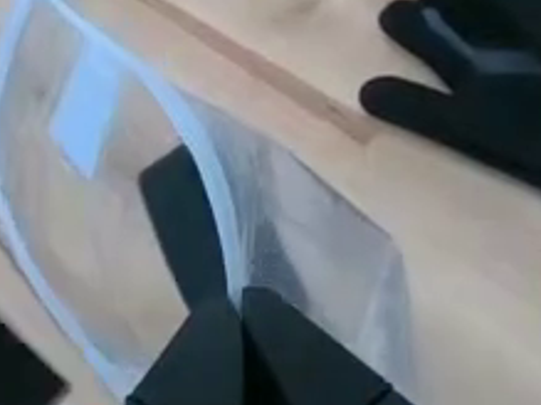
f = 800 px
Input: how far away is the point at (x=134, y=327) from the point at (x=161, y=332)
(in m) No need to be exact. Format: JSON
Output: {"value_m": 0.01}
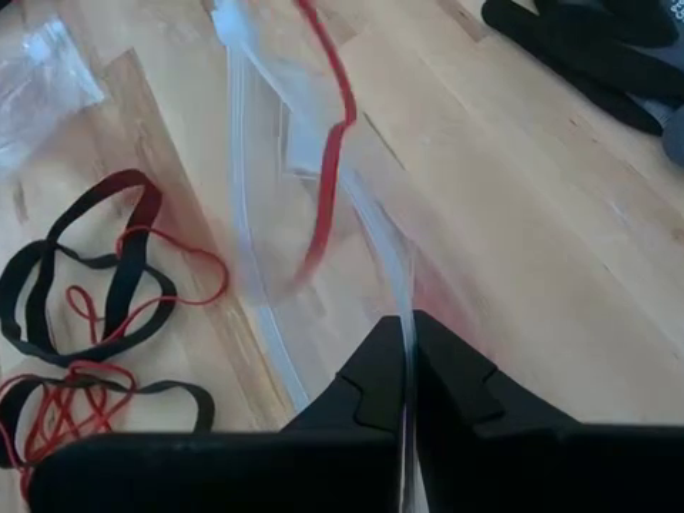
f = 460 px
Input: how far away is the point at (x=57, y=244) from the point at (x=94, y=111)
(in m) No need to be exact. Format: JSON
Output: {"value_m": 0.12}
